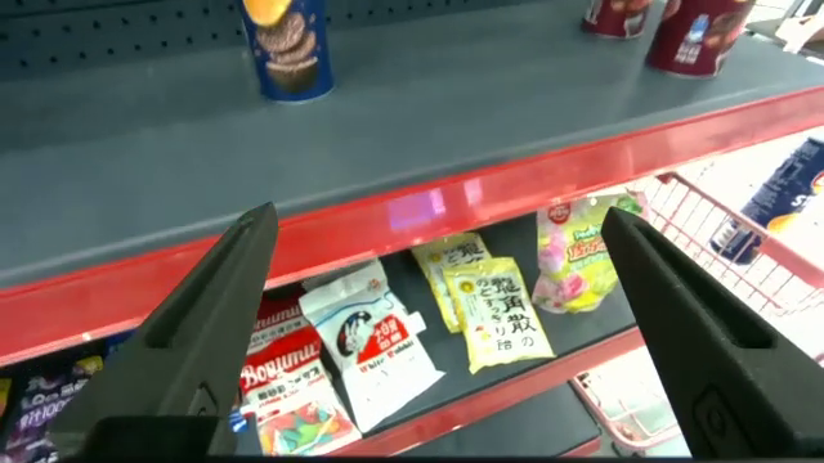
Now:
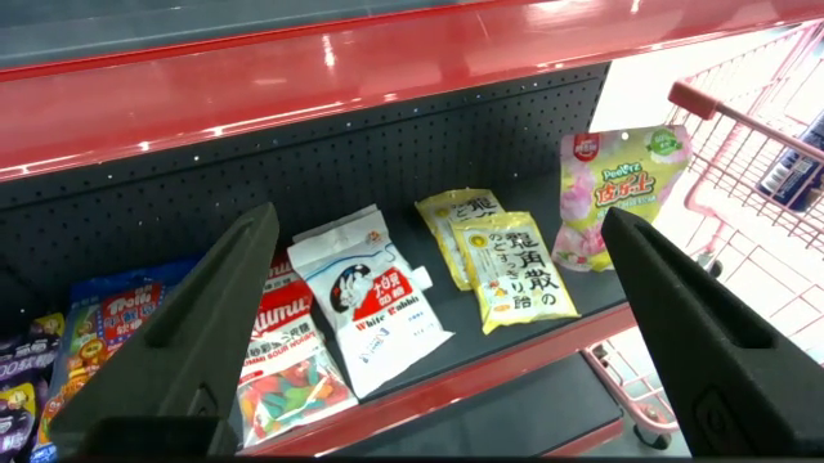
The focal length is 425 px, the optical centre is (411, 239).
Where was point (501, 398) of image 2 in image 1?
[490, 417]
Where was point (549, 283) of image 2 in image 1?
[528, 326]
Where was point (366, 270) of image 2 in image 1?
[367, 317]
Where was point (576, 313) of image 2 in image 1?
[552, 353]
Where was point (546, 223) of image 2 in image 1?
[528, 268]
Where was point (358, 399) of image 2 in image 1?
[362, 433]
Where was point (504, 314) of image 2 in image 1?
[488, 356]
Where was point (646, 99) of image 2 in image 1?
hidden
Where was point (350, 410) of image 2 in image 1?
[356, 443]
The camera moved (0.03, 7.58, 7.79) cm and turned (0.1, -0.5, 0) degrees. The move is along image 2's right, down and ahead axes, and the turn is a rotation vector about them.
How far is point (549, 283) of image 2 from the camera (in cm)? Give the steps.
In image 1: (528, 326)
Lens distortion: small
With the camera's turn undone = (528, 326) rotated by (-0.1, 0.5, 0) degrees = (532, 327)
Disparity in y = 327 − 283 = 44 px
Pixels from centre = 327 − 239 = 88 px
Depth = (focal length × move down − pixels from centre × move ahead) / disparity = (425 × 7.58 − 88 × 7.79) / 44 = (3221.5 − 685.52) / 44 = 2535.98 / 44 = 57.6 cm
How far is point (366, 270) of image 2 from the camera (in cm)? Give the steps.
In image 1: (367, 317)
Lens distortion: small
With the camera's turn undone = (367, 317) rotated by (-0.1, 0.5, 0) degrees = (371, 318)
Disparity in y = 318 − 270 = 48 px
Pixels from centre = 318 − 239 = 79 px
Depth = (focal length × move down − pixels from centre × move ahead) / disparity = (425 × 7.58 − 79 × 7.79) / 48 = (3221.5 − 615.41) / 48 = 2606.09 / 48 = 54.3 cm
